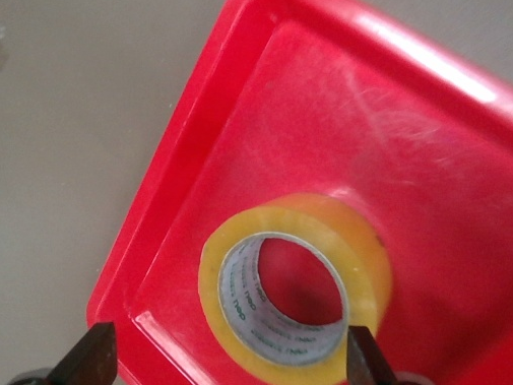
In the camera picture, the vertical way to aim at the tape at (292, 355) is down.
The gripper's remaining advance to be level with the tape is 7 cm.
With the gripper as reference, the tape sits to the right.
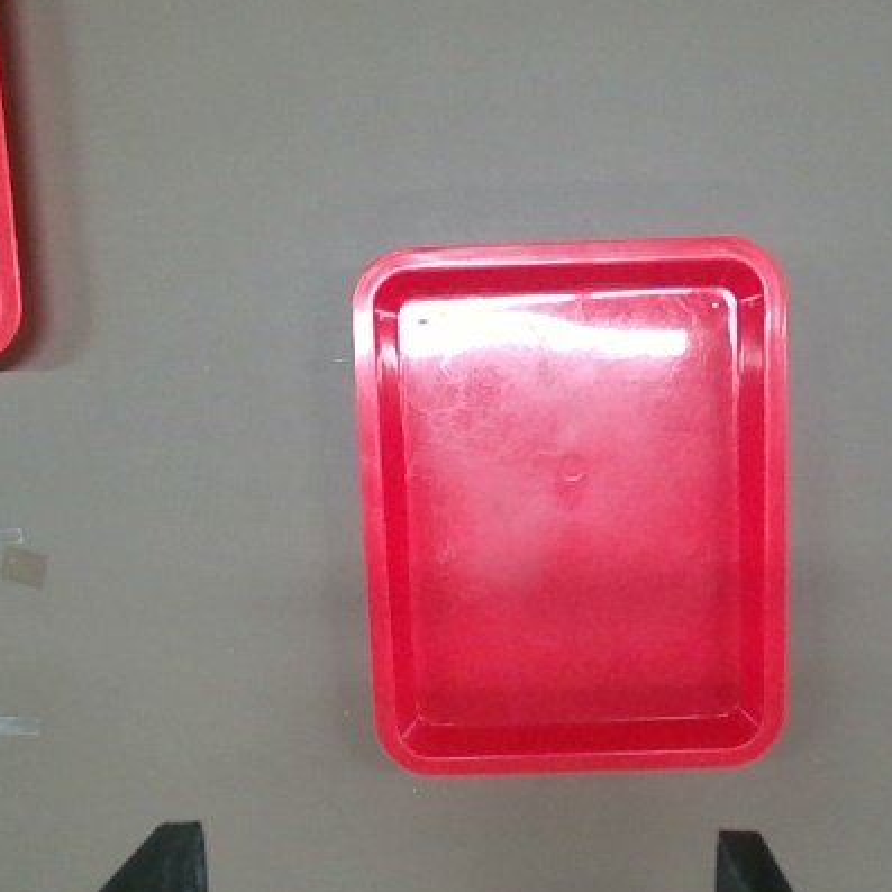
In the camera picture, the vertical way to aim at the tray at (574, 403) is up.
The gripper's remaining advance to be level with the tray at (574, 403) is 41 cm.
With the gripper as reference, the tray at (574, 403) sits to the right.
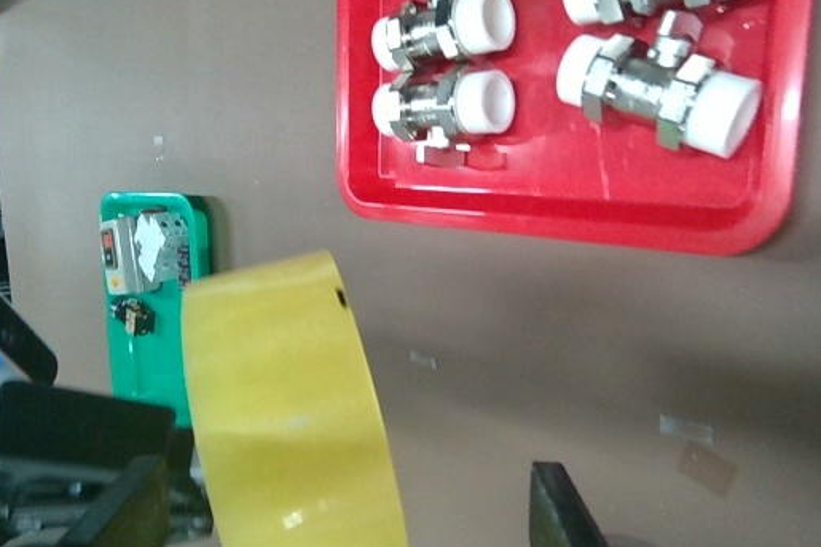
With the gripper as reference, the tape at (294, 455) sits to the left.
